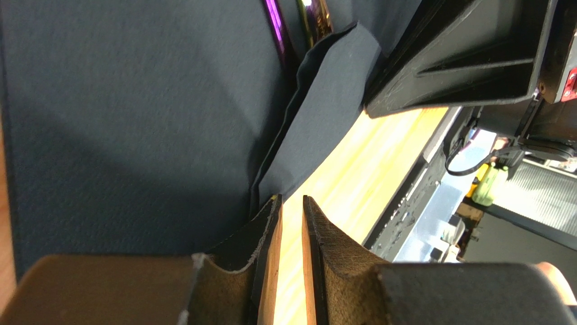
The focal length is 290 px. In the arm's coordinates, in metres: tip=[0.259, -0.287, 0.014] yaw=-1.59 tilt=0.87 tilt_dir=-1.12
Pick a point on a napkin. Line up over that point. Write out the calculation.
Napkin: at (136, 122)
Where the gripper would land: (280, 195)
Error right in the image ≈ -0.060 m
Error up in the image ≈ 0.059 m
Image right, in the arm's axes = (cos(yaw), sin(yaw)) = (cos(-1.59), sin(-1.59)) = (-0.019, -1.000)
Image up, in the arm's axes = (-sin(yaw), cos(yaw)) = (1.000, -0.019)
Move = error right × image right + error up × image up = -0.060 × (-0.019, -1.000) + 0.059 × (1.000, -0.019) = (0.060, 0.059) m
Target = tip + move = (0.259, -0.287) + (0.060, 0.059) = (0.319, -0.228) m
Length of the move = √(0.060² + 0.059²) = 0.084 m
Lined up before moving (within 0.02 m)? 0.084 ≥ 0.02, so no
